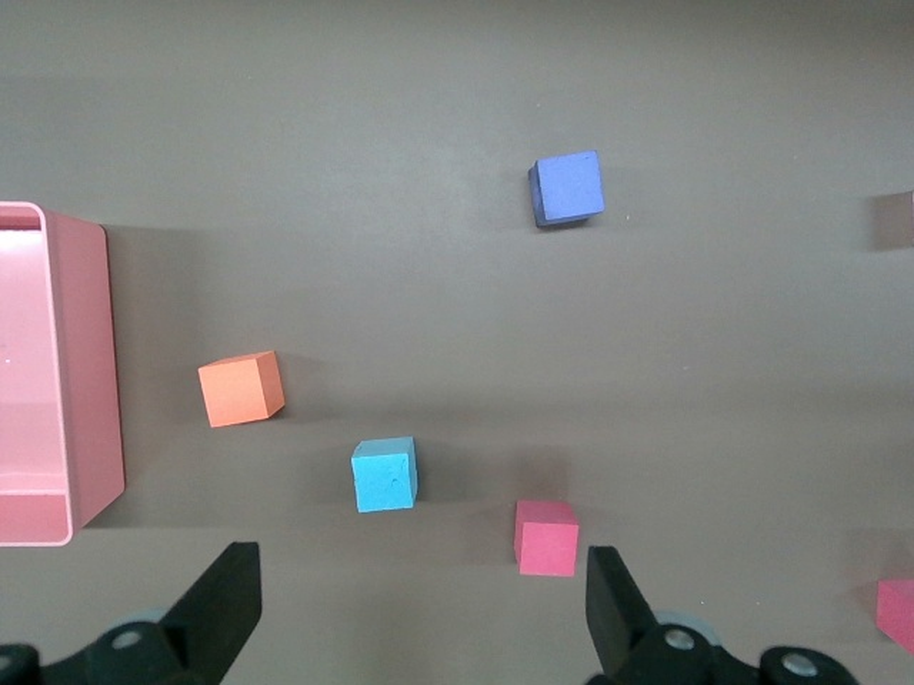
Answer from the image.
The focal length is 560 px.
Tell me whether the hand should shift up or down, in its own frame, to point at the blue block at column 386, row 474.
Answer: For pointing at the blue block at column 386, row 474, the required vertical shift in the gripper's own frame is down.
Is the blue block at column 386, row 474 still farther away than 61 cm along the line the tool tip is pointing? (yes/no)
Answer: no
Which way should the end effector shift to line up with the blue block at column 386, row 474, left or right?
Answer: The blue block at column 386, row 474 is positioned to the gripper's left.
